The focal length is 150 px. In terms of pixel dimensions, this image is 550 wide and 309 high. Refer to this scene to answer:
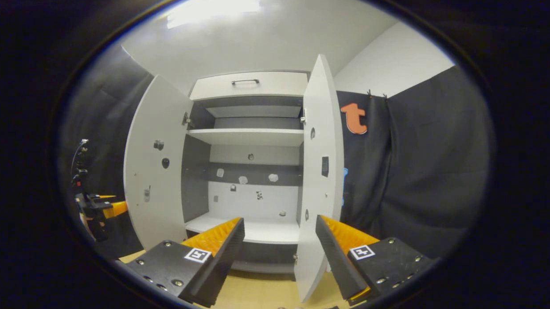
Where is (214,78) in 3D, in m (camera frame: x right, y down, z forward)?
(-0.252, -0.362, 0.472)

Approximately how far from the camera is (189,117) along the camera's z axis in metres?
0.41

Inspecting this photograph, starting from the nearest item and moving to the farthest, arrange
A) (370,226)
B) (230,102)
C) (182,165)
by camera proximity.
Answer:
(182,165), (230,102), (370,226)

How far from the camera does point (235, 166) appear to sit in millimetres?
537

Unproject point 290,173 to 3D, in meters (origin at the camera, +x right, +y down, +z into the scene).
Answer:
(0.057, 0.083, 0.530)

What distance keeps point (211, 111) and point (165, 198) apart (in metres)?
0.41

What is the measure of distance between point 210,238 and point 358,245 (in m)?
0.12

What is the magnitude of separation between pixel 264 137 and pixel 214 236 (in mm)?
381

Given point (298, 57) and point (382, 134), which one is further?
point (298, 57)

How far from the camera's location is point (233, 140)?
0.49 meters

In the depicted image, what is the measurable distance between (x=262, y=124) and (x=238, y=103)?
14.8 centimetres

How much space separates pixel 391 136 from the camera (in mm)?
660

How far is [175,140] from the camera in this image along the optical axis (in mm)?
347

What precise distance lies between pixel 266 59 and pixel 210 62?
2.139 feet

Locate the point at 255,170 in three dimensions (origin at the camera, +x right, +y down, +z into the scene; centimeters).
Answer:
(-7.6, 6.8, 53.6)

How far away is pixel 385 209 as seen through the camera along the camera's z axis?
0.56 metres

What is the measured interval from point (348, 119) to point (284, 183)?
2.085 feet

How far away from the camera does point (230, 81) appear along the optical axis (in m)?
0.46

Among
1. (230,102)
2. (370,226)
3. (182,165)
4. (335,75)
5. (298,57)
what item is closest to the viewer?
(182,165)

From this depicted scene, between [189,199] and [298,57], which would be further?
[298,57]

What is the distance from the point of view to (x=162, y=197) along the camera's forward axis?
0.27m

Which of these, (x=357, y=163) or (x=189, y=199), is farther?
(x=357, y=163)

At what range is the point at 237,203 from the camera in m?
0.51
